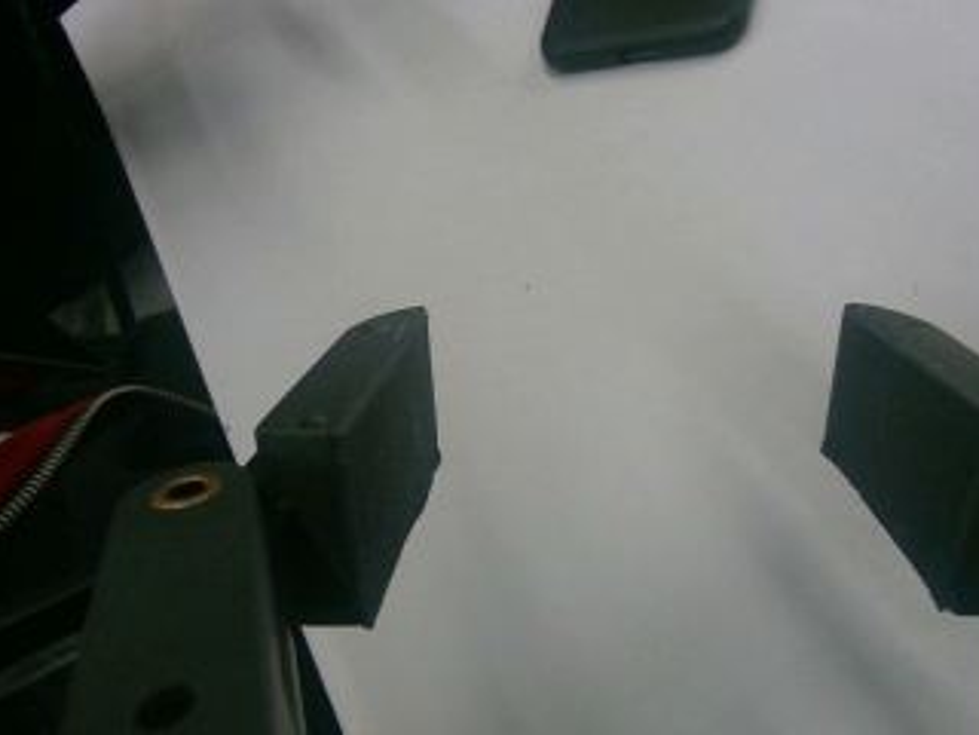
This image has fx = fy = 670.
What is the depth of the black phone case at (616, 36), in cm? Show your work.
True size ≈ 7.4 cm
Endpoints: (543, 36), (738, 36)
Size in pixels = 738 − 543 = 195 px
Depth = focal length × true size ÷ size in pixels = 670 × 7.4 ÷ 195 = 25.4 cm
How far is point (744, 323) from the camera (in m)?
0.18
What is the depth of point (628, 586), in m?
0.16
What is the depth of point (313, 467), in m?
0.07
